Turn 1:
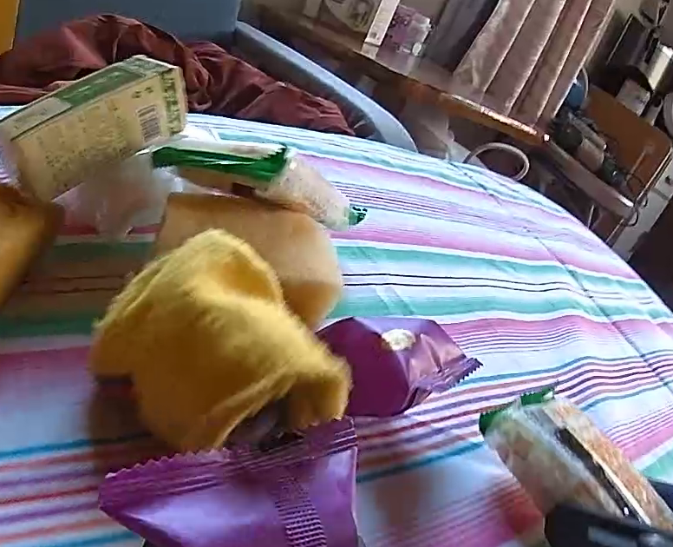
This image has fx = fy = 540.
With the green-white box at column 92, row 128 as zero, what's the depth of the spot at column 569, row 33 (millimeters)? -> 1272
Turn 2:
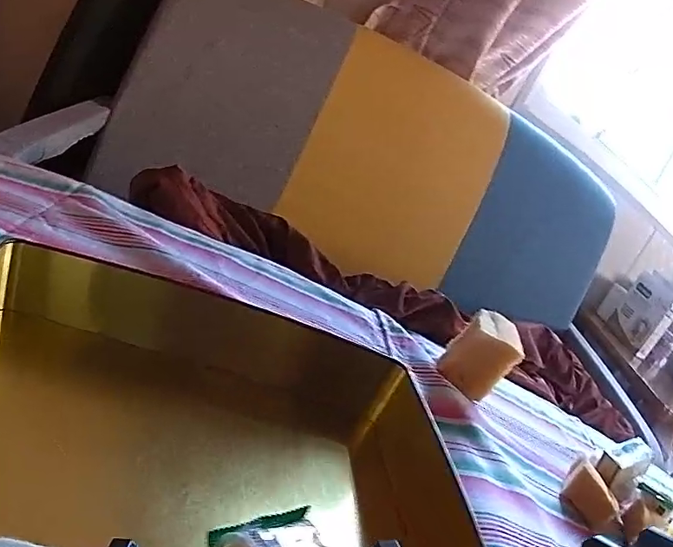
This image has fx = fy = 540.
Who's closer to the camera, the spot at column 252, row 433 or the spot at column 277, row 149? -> spot at column 252, row 433
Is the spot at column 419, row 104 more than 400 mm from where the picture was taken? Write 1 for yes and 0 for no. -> 1
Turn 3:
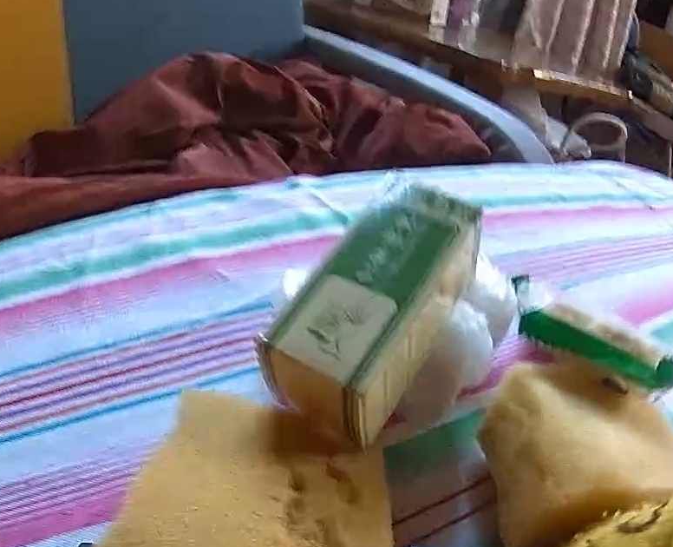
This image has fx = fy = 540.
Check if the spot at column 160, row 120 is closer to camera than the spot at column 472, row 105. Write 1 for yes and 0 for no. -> 1
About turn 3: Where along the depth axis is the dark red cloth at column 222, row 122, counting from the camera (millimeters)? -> 438
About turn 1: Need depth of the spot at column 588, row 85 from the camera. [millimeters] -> 1969
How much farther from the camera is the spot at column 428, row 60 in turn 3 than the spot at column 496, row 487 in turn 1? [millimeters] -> 711
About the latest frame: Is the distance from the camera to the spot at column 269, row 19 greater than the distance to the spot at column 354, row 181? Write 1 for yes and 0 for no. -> 1
